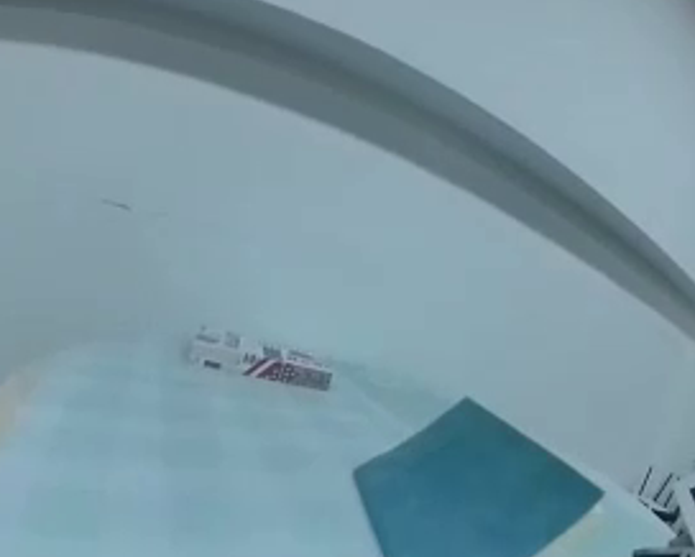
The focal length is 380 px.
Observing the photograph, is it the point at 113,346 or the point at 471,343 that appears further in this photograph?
the point at 471,343

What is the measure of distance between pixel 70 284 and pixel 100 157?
0.315 m

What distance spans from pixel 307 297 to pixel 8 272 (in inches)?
30.09

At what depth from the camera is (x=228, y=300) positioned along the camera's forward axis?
3.159ft

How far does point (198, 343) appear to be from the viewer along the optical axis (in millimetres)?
638

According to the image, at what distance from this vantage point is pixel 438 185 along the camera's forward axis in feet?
3.728

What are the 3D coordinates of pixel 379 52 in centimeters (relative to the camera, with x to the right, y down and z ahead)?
(7.3, -53.8, 89.8)

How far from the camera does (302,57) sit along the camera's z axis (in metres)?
0.997

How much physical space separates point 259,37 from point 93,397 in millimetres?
948

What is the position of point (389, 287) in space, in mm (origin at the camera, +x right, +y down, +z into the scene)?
(119, 23, 1099)

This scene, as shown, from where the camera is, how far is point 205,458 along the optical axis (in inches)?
12.82

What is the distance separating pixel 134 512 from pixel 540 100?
127.3cm

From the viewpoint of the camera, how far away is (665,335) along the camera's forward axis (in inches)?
62.06

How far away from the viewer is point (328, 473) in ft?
1.190

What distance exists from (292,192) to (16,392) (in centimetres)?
78.4

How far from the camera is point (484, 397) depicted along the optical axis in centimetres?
123.0

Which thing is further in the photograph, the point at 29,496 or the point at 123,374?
the point at 123,374

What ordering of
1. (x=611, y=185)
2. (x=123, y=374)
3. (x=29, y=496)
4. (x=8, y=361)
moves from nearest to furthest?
(x=29, y=496) < (x=123, y=374) < (x=8, y=361) < (x=611, y=185)

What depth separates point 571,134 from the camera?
1085 mm

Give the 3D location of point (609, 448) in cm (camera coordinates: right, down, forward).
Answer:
(127.7, 74.9, 150.9)

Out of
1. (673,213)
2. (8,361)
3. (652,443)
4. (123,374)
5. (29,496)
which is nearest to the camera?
(29,496)

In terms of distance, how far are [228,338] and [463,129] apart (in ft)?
2.917

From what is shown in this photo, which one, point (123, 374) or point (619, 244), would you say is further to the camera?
point (619, 244)
